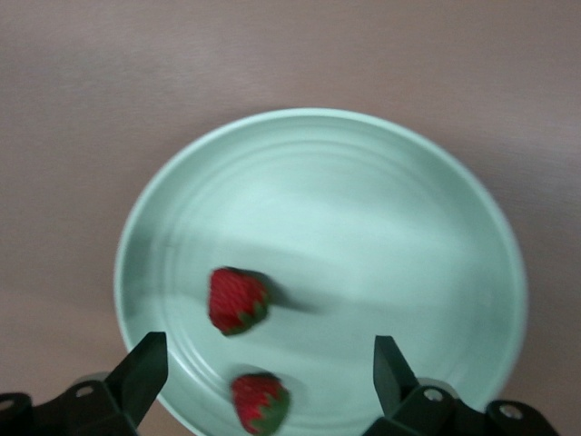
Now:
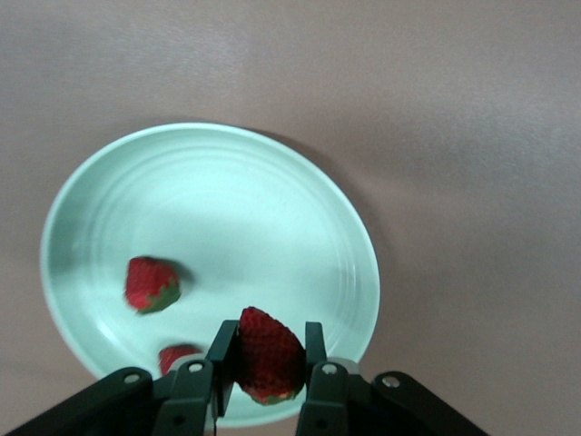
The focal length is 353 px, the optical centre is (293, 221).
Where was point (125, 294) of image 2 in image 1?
[208, 312]
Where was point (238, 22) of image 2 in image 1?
out of view
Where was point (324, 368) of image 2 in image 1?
on the gripper
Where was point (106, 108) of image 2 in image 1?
[197, 95]
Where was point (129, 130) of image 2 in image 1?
[221, 120]
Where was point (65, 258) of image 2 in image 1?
[141, 268]
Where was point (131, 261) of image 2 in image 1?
[213, 273]
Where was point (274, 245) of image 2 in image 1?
[384, 256]
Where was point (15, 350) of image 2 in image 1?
[70, 374]
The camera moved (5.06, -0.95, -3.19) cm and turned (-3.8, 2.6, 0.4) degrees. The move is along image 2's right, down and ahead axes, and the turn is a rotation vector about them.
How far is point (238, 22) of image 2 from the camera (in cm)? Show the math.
In image 1: out of view, so can't triangulate
Depth by eye ≈ 18.3 cm
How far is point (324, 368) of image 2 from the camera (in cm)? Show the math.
In image 1: it moves with the camera, so can't triangulate
Depth by eye ≈ 11.7 cm
